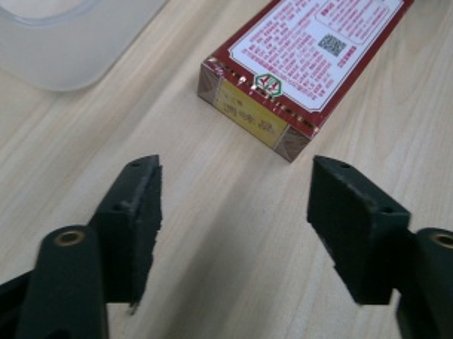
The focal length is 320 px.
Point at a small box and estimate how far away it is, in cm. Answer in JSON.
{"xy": [278, 75], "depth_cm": 14.2}
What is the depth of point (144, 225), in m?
0.08
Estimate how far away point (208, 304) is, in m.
0.12
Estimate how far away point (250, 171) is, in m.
0.15
